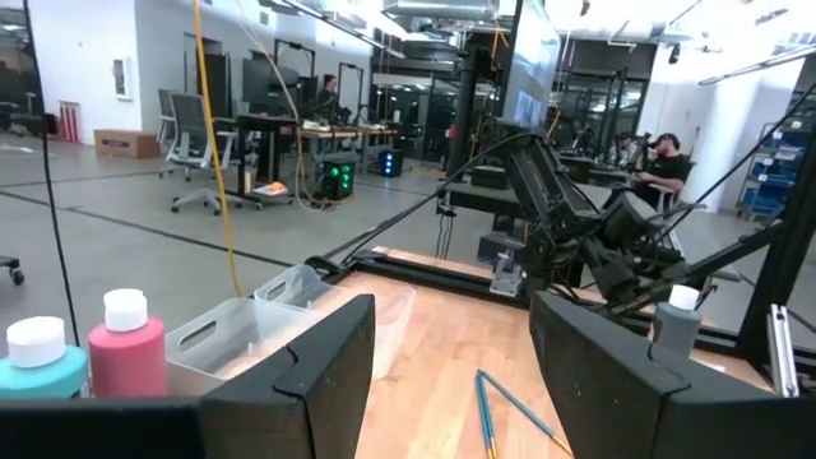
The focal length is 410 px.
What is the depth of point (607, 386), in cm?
7.0
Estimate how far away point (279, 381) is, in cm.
6.2
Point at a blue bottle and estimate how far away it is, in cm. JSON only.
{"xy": [43, 367], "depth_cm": 26.5}
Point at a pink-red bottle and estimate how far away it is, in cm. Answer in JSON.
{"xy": [129, 364], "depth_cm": 31.1}
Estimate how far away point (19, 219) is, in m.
3.32
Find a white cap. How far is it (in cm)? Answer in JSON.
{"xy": [35, 335], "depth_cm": 26.1}
